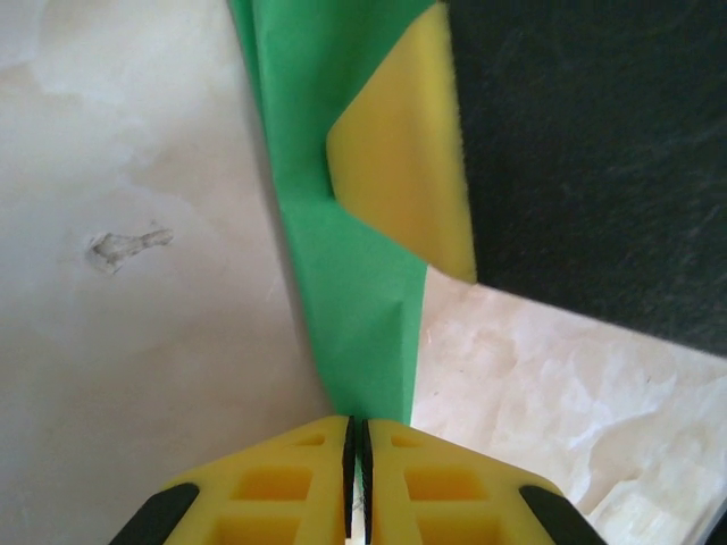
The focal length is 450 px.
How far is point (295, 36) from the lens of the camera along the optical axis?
8.4cm

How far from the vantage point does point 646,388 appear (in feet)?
0.51

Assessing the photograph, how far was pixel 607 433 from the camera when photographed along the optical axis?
0.484 ft

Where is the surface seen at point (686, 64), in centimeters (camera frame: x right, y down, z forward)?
(3.3, -2.1, 4.4)

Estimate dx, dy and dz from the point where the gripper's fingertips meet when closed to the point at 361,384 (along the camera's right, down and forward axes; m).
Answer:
(0.000, -0.010, 0.006)

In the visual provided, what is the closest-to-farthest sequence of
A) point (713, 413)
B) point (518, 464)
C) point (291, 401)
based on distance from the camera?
point (291, 401) → point (518, 464) → point (713, 413)

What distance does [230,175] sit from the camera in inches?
3.31

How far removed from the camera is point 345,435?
8.1cm

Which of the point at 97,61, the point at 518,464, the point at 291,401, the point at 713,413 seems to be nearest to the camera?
the point at 97,61

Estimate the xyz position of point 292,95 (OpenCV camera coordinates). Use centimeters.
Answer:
(-1.2, -3.5, 8.5)

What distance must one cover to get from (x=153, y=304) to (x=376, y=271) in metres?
0.04

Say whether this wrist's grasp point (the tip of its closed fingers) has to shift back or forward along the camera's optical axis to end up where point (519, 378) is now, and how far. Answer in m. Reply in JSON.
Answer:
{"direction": "forward", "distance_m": 0.032}

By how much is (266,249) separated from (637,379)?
5.38 inches

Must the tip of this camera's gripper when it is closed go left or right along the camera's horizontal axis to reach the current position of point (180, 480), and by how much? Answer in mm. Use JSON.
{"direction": "left", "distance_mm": 27}

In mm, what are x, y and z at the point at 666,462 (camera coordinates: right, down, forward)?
(117, 70, 167)

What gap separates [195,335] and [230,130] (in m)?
0.04

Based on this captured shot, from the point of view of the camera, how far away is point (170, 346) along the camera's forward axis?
8.3cm

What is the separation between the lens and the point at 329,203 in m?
0.09

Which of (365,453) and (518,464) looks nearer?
(365,453)

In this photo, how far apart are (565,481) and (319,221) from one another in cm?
11.8

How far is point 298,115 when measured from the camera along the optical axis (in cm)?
8.6

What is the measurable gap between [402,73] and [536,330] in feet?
0.30

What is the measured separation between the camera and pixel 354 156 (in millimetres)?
78

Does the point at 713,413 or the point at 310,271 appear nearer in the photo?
the point at 310,271

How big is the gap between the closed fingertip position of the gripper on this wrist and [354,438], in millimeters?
6

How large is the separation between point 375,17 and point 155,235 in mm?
62

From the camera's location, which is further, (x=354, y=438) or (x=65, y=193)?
(x=354, y=438)
